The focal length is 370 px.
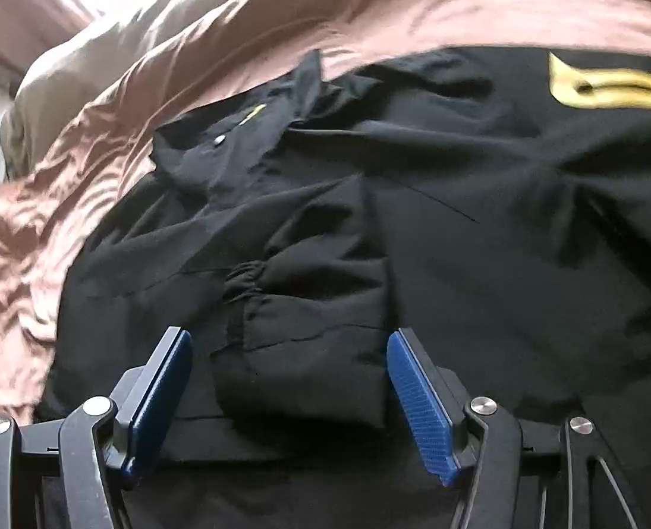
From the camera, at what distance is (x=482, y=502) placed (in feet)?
0.170

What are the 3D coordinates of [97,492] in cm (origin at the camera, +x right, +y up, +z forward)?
(-3.8, -4.1, 4.8)

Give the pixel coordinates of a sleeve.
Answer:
(313, 290)

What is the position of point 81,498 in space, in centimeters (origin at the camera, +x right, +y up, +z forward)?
(-4.0, -4.2, 4.5)

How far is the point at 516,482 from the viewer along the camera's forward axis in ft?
0.180

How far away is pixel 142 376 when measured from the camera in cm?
8.7

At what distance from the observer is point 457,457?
6.8cm

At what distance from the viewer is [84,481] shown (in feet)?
0.160

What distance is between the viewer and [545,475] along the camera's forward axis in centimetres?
6.7

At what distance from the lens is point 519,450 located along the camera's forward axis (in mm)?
63

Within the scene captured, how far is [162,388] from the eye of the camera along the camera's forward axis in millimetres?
86
